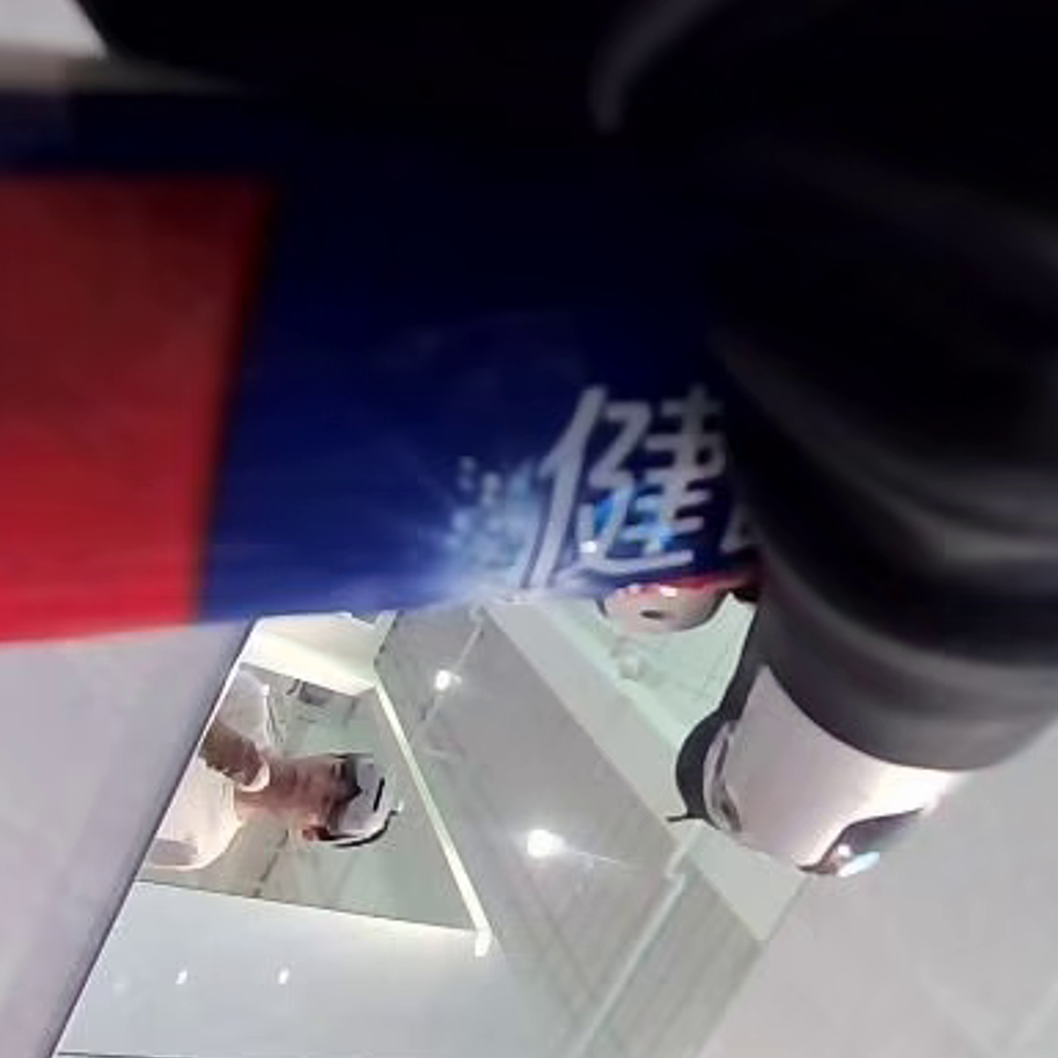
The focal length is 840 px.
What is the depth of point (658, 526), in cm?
8.8
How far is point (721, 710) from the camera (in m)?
0.147
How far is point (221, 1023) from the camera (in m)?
0.660
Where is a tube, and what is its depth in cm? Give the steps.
Pixel: (127, 397)
Endpoints: (193, 98), (233, 619)
Span in the image = √((233 − 193)² + (619 − 98)²) = 523 px
Real span ≈ 4.7 cm
Distance from the camera = focal length × real span ÷ span in the image = 840 × 4.7 ÷ 523 = 7.5 cm
